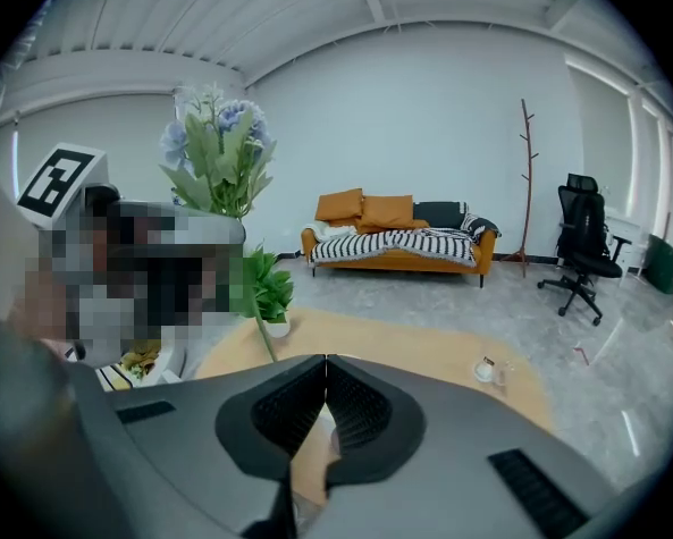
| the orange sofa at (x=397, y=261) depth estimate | 139.2 centimeters |
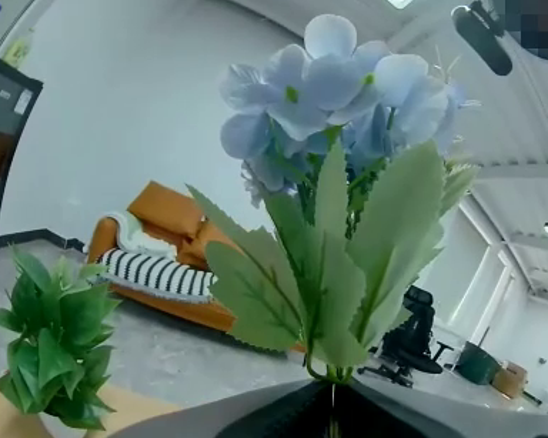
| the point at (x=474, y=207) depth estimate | 243.9 centimeters |
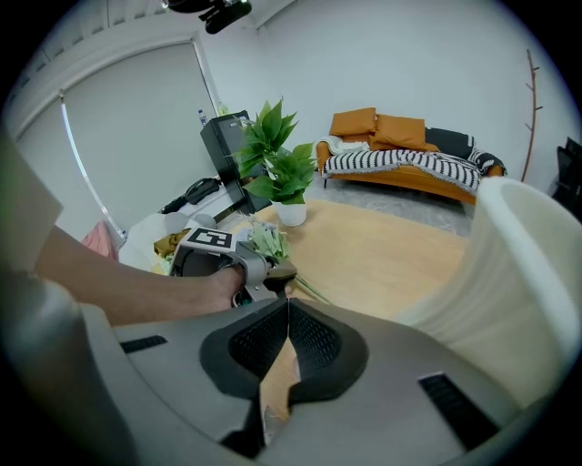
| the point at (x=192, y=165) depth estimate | 143.0 centimeters |
